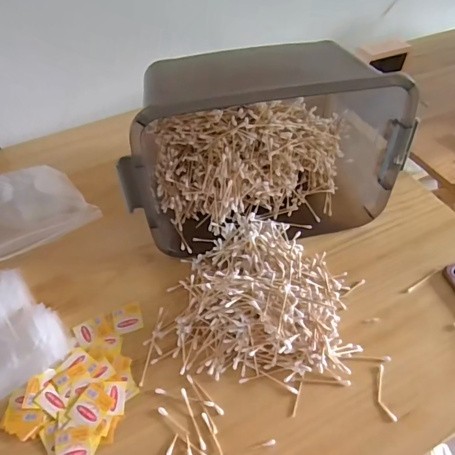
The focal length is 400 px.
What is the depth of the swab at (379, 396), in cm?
48.9
